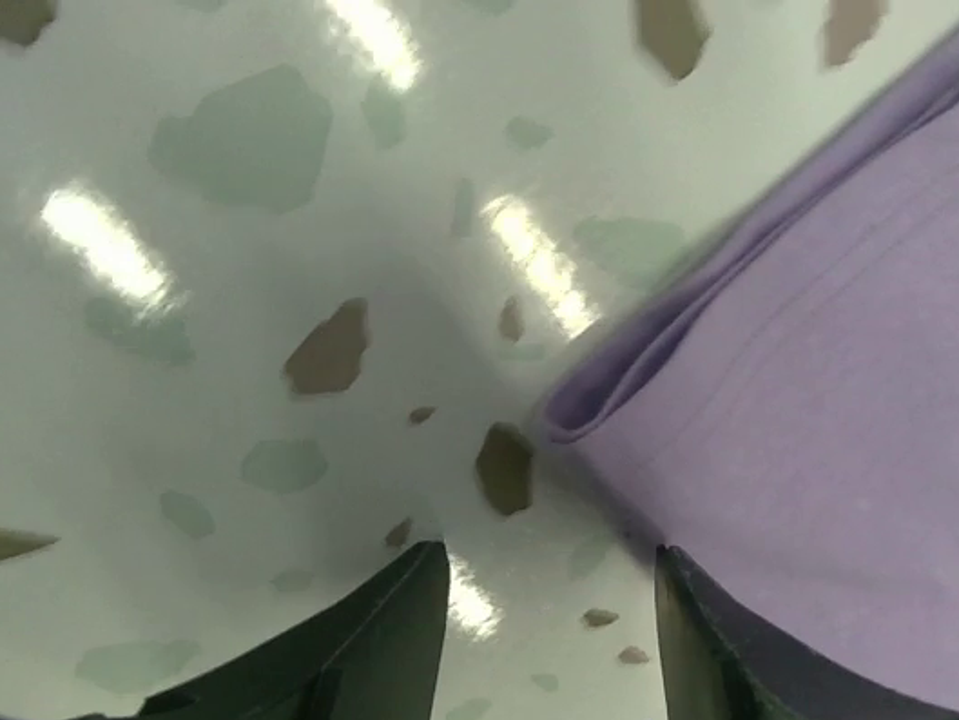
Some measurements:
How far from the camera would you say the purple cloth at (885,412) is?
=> around 174 mm
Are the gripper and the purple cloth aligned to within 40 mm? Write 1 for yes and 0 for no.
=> 0
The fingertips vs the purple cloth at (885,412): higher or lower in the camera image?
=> lower
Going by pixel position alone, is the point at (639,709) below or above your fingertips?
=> below
